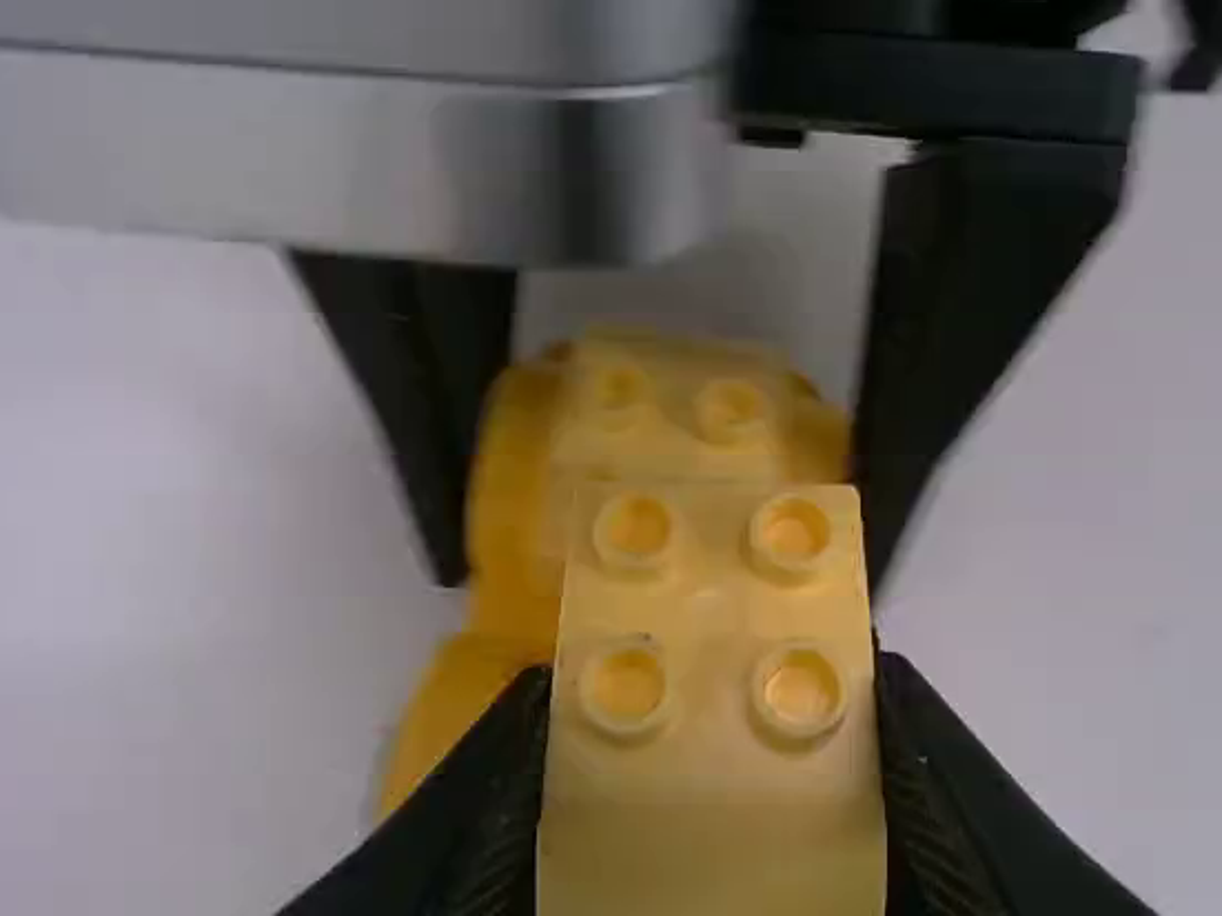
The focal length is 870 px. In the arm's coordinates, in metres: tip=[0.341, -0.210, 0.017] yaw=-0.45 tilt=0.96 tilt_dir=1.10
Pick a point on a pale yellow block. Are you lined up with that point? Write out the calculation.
Pale yellow block: pixel (710, 817)
Spot straight below the gripper: (715, 706)
Gap right in the picture ≈ -0.001 m
Gap up in the picture ≈ -0.012 m
Picture right, in the arm's axes = (cos(yaw), sin(yaw)) = (cos(-0.45), sin(-0.45)) = (0.900, -0.435)
Picture up, in the arm's axes = (-sin(yaw), cos(yaw)) = (0.435, 0.900)
Move = gap right * picture right + gap up * picture up = -0.001 * (0.900, -0.435) + (-0.012) * (0.435, 0.900) = (-0.006, -0.010) m
New position = tip + move = (0.341, -0.210) + (-0.006, -0.010) = (0.335, -0.220) m
Distance to move = sqrt((-0.006)^2 + (-0.010)^2) = 0.012 m
Lined up (within 0.02 m)? 0.012 < 0.02, so yes
